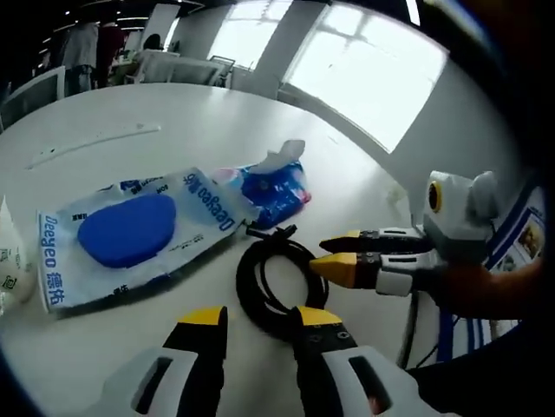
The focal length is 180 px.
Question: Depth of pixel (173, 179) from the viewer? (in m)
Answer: 0.201 metres

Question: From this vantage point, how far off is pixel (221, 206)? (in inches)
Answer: 7.5 inches

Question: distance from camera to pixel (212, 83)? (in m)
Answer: 0.849 metres

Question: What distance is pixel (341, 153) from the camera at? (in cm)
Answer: 68.2 centimetres

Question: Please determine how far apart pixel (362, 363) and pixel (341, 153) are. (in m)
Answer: 0.764 metres

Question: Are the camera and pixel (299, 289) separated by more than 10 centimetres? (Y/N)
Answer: Y

